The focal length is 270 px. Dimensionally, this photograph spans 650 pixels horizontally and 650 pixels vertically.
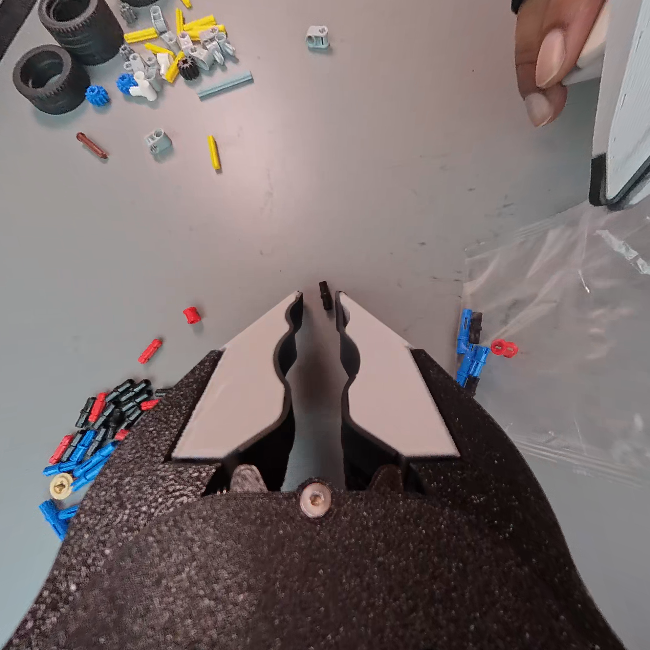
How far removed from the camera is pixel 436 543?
46mm

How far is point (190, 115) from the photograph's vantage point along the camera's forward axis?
0.185 m

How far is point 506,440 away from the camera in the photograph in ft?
0.219

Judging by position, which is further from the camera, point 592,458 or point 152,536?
point 592,458

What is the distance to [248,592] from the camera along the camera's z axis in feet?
0.135

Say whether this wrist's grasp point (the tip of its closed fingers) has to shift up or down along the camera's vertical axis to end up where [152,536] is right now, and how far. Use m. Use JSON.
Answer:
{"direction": "down", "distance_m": 0.051}

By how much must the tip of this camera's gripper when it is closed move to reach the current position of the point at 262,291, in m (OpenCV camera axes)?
(-0.036, -0.005, 0.007)

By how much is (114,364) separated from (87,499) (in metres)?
0.127

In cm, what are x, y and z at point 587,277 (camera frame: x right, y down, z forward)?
(14.1, -2.6, 14.7)

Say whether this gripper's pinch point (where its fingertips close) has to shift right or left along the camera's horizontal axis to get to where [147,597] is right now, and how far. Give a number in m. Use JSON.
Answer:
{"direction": "left", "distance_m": 0.026}

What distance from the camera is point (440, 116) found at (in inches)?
6.74

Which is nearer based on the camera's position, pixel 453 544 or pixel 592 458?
pixel 453 544

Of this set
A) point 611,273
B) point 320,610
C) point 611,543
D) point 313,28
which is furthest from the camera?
point 313,28

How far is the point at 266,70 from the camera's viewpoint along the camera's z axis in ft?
0.616

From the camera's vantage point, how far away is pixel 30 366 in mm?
161

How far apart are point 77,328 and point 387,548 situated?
0.658 feet

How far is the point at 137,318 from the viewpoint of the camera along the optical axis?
0.531 feet

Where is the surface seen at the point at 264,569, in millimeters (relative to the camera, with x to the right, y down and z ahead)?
(-10, 39, 43)

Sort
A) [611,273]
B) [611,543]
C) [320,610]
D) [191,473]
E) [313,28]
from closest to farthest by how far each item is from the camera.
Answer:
[320,610] → [191,473] → [611,543] → [611,273] → [313,28]

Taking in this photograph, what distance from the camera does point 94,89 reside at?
186 millimetres

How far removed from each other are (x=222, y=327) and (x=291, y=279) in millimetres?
49

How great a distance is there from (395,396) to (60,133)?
0.918ft

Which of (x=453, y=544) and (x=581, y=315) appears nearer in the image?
(x=453, y=544)

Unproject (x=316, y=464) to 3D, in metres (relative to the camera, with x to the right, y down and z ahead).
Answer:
(-0.004, 0.072, 0.140)

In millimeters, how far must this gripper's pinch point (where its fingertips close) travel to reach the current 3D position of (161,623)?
130

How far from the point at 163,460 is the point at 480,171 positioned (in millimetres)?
205

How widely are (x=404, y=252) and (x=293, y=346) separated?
0.303 ft
